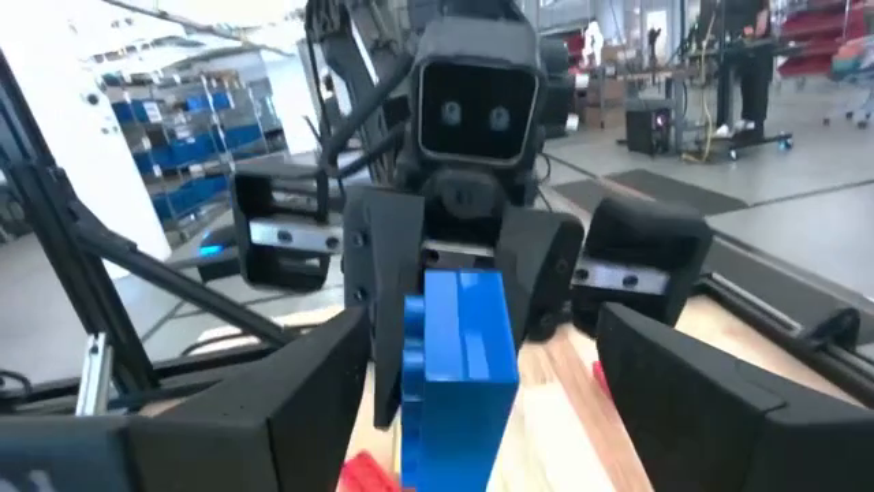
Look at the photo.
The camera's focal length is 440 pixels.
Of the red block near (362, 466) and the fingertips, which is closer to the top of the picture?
The fingertips are closer to the top edge than the red block near (362, 466).

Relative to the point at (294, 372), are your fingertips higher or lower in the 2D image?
The fingertips are higher in the 2D image.

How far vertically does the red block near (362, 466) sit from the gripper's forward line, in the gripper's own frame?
Approximately 24.8 cm down.

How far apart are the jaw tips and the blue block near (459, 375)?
I estimate 1.6 cm.

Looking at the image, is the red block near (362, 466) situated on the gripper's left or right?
Left, I think.

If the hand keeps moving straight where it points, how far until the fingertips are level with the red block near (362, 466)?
It's 18.5 cm.

